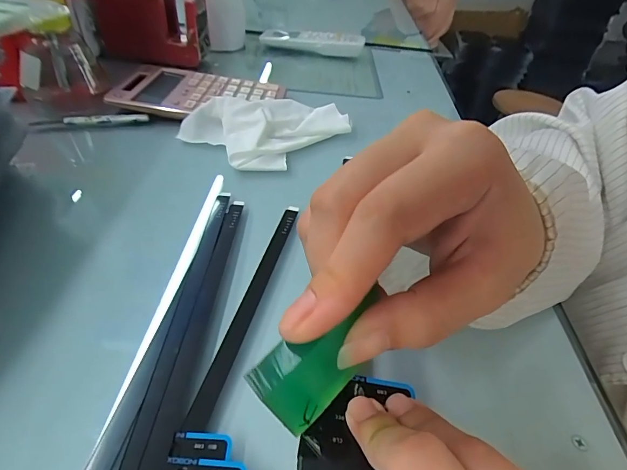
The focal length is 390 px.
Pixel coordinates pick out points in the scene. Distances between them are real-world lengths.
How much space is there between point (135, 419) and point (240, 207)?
16.8 centimetres

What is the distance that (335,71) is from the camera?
578 millimetres

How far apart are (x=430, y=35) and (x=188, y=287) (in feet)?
5.754

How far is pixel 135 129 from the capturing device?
1.308 feet

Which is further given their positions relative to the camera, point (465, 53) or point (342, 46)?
point (465, 53)

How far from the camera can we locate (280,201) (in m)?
0.320

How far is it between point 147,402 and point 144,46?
493mm

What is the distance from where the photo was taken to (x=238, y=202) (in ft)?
1.025

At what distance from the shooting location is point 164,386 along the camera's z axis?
193mm

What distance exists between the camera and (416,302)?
126 mm

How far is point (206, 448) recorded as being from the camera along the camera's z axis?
0.174 meters

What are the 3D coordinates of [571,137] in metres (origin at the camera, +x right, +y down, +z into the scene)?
(0.187, -0.070, 0.282)

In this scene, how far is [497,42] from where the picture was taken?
2002 millimetres

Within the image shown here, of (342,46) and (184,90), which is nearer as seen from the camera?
(184,90)

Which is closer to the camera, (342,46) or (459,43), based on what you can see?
(342,46)

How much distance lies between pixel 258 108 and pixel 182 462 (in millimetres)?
310

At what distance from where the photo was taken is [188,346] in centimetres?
21.2

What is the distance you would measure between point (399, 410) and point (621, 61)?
263.9 centimetres

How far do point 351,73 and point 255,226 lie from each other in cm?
37.3

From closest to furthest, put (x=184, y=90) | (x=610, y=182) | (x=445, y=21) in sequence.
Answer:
(x=610, y=182) < (x=184, y=90) < (x=445, y=21)

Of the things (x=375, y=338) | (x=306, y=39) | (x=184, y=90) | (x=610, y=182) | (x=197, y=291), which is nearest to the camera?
(x=375, y=338)

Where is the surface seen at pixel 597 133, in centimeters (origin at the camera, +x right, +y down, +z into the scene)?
(20.3, -7.3, 27.9)

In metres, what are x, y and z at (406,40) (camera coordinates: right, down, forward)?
(0.384, -0.808, 1.619)
